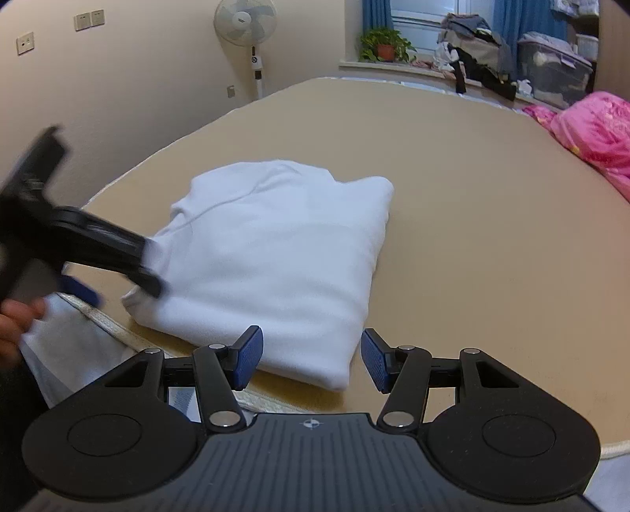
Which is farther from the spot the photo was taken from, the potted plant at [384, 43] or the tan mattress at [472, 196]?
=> the potted plant
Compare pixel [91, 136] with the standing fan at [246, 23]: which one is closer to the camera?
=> pixel [91, 136]
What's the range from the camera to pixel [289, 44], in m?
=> 1.698 m
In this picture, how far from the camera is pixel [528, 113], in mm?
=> 1137 mm
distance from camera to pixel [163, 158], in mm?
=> 605 mm
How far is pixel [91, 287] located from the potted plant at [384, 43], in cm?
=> 245.6 cm
